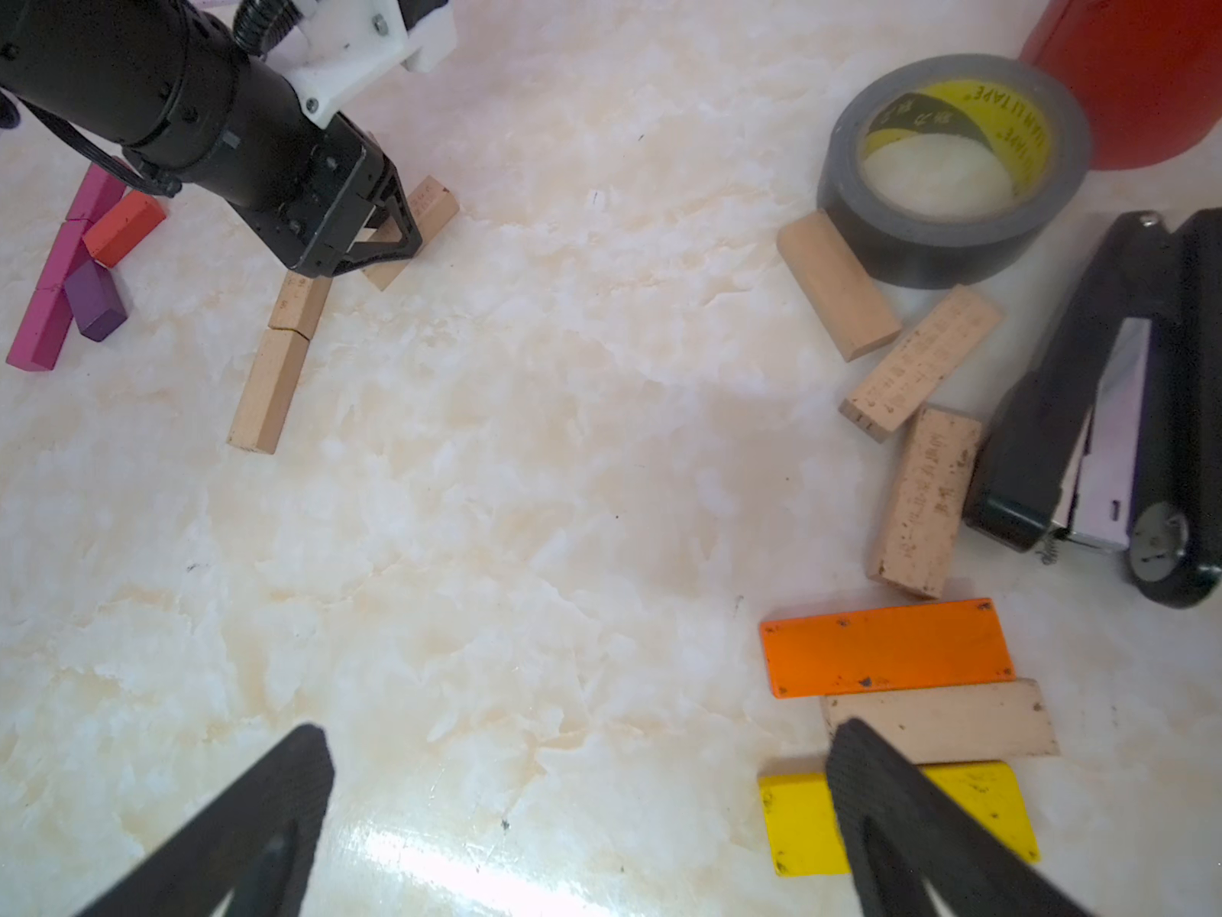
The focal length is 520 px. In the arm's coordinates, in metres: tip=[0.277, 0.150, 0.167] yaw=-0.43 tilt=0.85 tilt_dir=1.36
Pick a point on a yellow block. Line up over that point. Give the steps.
Yellow block: at (794, 826)
Where the gripper would land: (653, 703)
Gap right in the image ≈ 0.053 m
Gap up in the image ≈ -0.038 m
Image right, in the arm's axes = (cos(yaw), sin(yaw)) = (cos(-0.43), sin(-0.43)) = (0.909, -0.417)
Image up, in the arm's axes = (-sin(yaw), cos(yaw)) = (0.417, 0.909)
Move = gap right × image right + gap up × image up = 0.053 × (0.909, -0.417) + (-0.038) × (0.417, 0.909) = (0.032, -0.057) m
Goal = tip + move = (0.277, 0.150) + (0.032, -0.057) = (0.309, 0.093) m
Distance to move = √(0.032² + (-0.057)²) = 0.065 m
Lined up to begin with (within 0.02 m)? 0.065 ≥ 0.02, so no
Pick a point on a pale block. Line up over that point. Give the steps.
Pale block: at (955, 719)
Where the gripper would land: (653, 703)
Gap right in the image ≈ 0.115 m
Gap up in the image ≈ -0.002 m
Image right, in the arm's axes = (cos(yaw), sin(yaw)) = (cos(-0.43), sin(-0.43)) = (0.909, -0.417)
Image up, in the arm's axes = (-sin(yaw), cos(yaw)) = (0.417, 0.909)
Move = gap right × image right + gap up × image up = 0.115 × (0.909, -0.417) + (-0.002) × (0.417, 0.909) = (0.104, -0.050) m
Goal = tip + move = (0.277, 0.150) + (0.104, -0.050) = (0.381, 0.100) m
Distance to move = √(0.104² + (-0.050)²) = 0.115 m
Lined up to begin with (within 0.02 m)? 0.115 ≥ 0.02, so no
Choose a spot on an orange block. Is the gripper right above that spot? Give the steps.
Orange block: at (886, 646)
Where the gripper would land: (653, 703)
Gap right in the image ≈ 0.096 m
Gap up in the image ≈ 0.023 m
Image right, in the arm's axes = (cos(yaw), sin(yaw)) = (cos(-0.43), sin(-0.43)) = (0.909, -0.417)
Image up, in the arm's axes = (-sin(yaw), cos(yaw)) = (0.417, 0.909)
Move = gap right × image right + gap up × image up = 0.096 × (0.909, -0.417) + 0.023 × (0.417, 0.909) = (0.097, -0.019) m
Goal = tip + move = (0.277, 0.150) + (0.097, -0.019) = (0.374, 0.131) m
Distance to move = √(0.097² + (-0.019)²) = 0.099 m
Lined up (within 0.02 m)? 0.099 ≥ 0.02, so no
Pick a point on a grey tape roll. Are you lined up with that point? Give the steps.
Grey tape roll: at (945, 247)
Where the gripper would land: (653, 703)
Gap right in the image ≈ 0.143 m
Gap up in the image ≈ 0.182 m
Image right, in the arm's axes = (cos(yaw), sin(yaw)) = (cos(-0.43), sin(-0.43)) = (0.909, -0.417)
Image up, in the arm's axes = (-sin(yaw), cos(yaw)) = (0.417, 0.909)
Move = gap right × image right + gap up × image up = 0.143 × (0.909, -0.417) + 0.182 × (0.417, 0.909) = (0.206, 0.106) m
Goal = tip + move = (0.277, 0.150) + (0.206, 0.106) = (0.483, 0.256) m
Distance to move = √(0.206² + 0.106²) = 0.232 m
Lined up (within 0.02 m)? 0.232 ≥ 0.02, so no
